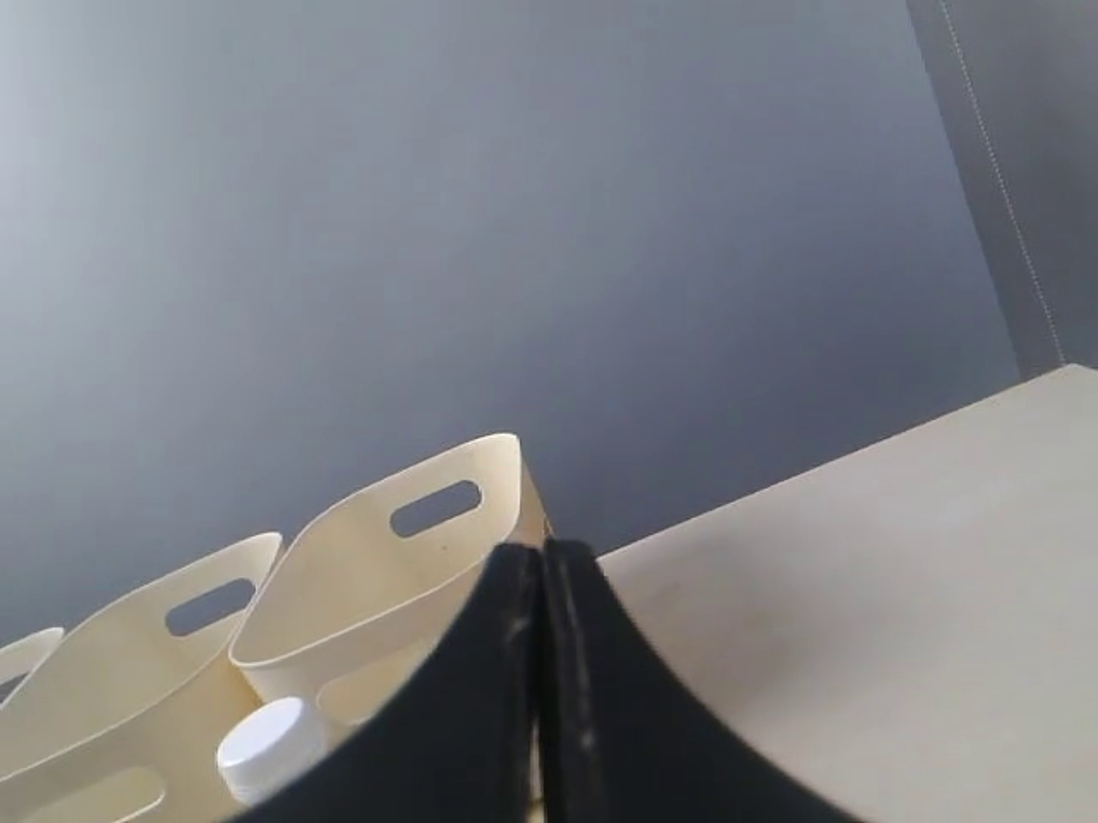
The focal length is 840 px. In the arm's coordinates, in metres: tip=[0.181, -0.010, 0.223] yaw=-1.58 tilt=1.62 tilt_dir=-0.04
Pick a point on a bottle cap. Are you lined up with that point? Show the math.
Bottle cap: at (271, 748)
Where the gripper would land if it went straight down: below the picture
Offset right in the picture: about -0.164 m
Offset up in the picture: about 0.169 m
Picture right, in the arm's axes = (cos(yaw), sin(yaw)) = (cos(-1.58), sin(-1.58)) = (-0.009, -1.000)
Picture up, in the arm's axes = (-sin(yaw), cos(yaw)) = (1.000, -0.009)
Move = offset right * picture right + offset up * picture up = -0.164 * (-0.009, -1.000) + 0.169 * (1.000, -0.009) = (0.170, 0.162) m
Target = tip + move = (0.181, -0.010) + (0.170, 0.162) = (0.351, 0.152) m
Length of the move = sqrt(0.170^2 + 0.162^2) = 0.235 m
Lined up (within 0.02 m)? 0.235 >= 0.02, so no
